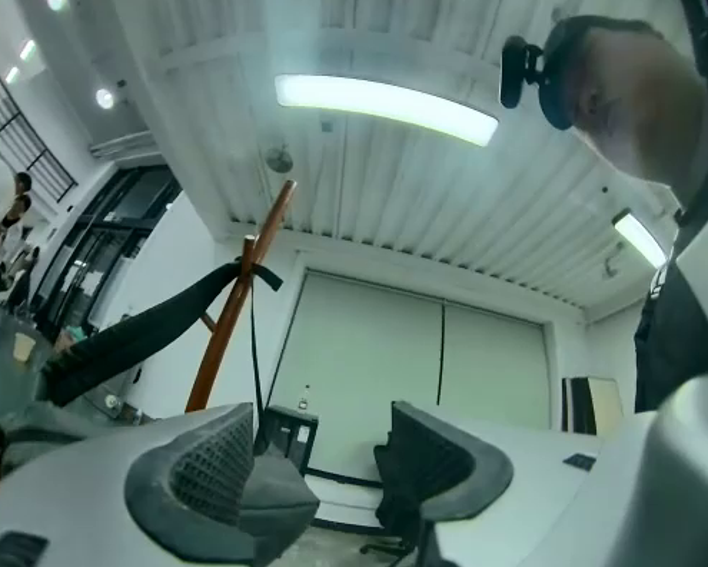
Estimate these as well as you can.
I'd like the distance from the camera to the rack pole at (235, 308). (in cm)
36.3 centimeters
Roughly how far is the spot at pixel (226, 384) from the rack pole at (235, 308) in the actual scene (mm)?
1932 millimeters
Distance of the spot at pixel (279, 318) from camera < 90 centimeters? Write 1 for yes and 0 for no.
0
